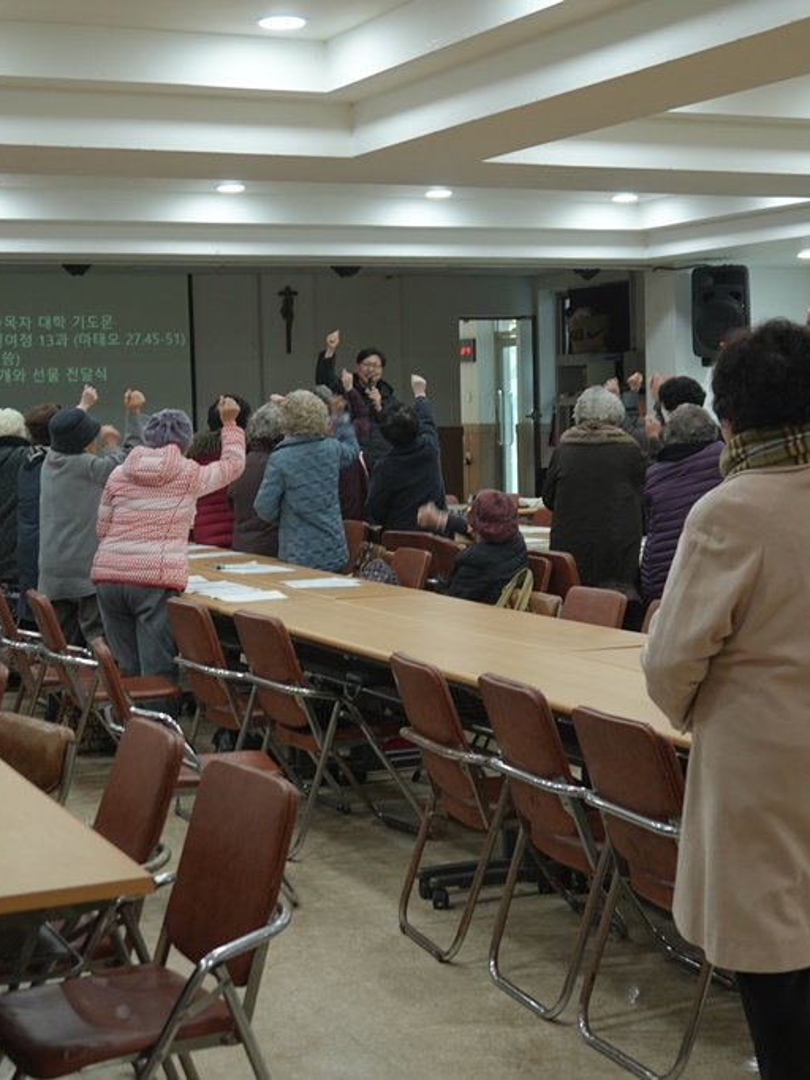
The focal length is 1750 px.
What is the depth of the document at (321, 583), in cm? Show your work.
Edge pixels: (283, 584), (360, 581)
True span ≈ 34.7 cm
Apparent span = √((360 − 283)² + (584 − 581)²) = 77 px
Distance = focal length × true span / apparent span = 1750 × 34.7 / 77 = 788.6 cm
